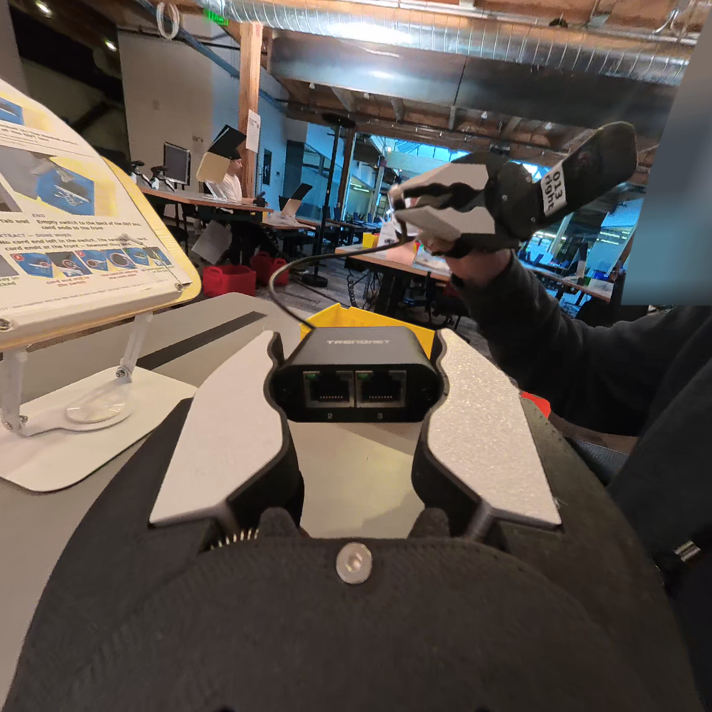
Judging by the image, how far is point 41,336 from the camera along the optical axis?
0.283 metres

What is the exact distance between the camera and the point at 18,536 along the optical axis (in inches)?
10.60

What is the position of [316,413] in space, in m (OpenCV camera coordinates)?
(-0.014, 0.019, 0.101)

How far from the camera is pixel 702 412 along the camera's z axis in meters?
0.256

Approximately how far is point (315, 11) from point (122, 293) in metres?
4.374

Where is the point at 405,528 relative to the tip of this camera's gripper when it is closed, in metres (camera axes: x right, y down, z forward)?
(0.059, 0.214, 0.211)

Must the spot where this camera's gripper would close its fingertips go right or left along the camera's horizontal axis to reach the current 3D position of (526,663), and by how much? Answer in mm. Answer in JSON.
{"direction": "right", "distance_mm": 22}

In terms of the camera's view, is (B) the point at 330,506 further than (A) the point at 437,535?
Yes

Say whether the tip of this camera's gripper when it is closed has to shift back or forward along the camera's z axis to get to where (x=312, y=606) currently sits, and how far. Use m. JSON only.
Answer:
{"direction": "back", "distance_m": 0.098}

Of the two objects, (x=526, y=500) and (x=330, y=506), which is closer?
(x=526, y=500)

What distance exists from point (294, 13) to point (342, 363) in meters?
4.715

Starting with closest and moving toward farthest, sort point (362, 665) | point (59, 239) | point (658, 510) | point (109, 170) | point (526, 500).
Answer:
point (362, 665) → point (526, 500) → point (658, 510) → point (59, 239) → point (109, 170)

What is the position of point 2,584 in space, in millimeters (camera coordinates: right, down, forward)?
(-283, 183, 239)

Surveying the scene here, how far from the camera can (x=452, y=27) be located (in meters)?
2.859

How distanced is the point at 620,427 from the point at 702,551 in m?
0.213

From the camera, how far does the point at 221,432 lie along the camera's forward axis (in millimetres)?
77

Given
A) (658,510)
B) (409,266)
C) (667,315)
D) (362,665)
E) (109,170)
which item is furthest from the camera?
(409,266)

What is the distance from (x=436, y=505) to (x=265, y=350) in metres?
0.075

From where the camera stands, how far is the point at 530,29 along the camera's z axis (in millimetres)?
2730

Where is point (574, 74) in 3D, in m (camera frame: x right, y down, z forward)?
(2.323, -2.993, 3.174)

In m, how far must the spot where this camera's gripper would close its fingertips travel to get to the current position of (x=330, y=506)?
0.291

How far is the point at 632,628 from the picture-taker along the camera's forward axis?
4.5 cm

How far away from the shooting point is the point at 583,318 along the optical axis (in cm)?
388.4

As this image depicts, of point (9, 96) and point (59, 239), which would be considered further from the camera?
point (9, 96)

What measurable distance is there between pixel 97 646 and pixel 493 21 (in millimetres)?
4378

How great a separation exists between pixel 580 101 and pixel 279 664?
495.7 centimetres

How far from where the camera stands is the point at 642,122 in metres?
3.225
